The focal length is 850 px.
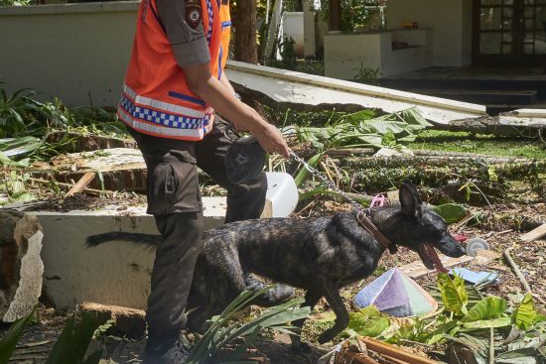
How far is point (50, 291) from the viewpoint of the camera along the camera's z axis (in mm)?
5050

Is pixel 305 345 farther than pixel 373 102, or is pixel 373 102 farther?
pixel 373 102

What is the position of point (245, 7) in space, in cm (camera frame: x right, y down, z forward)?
(-36, -235, 1150)

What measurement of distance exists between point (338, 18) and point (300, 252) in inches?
472

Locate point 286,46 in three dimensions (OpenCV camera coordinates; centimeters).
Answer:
(35, -345, 2168)

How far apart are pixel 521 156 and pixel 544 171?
2336 millimetres

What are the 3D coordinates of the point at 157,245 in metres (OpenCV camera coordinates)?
(-0.55, 0.30, 4.10)

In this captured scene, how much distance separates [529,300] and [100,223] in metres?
2.40

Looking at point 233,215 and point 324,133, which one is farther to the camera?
point 324,133

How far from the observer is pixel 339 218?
4.17 metres

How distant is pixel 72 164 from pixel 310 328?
289 cm

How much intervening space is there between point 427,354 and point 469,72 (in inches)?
466

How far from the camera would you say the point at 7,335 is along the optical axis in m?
2.65

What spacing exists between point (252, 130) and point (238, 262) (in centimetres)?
73

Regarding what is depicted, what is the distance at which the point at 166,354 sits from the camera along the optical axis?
3.90 m

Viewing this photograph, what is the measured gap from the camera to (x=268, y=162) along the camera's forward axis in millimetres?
6787

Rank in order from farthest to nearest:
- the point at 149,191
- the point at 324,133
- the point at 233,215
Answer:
the point at 324,133, the point at 233,215, the point at 149,191

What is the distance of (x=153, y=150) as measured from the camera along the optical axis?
394 centimetres

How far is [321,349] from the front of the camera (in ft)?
13.6

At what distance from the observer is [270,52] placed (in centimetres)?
2428

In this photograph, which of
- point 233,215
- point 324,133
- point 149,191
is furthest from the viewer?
point 324,133

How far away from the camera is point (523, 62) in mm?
16283

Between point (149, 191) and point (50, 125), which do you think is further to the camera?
point (50, 125)
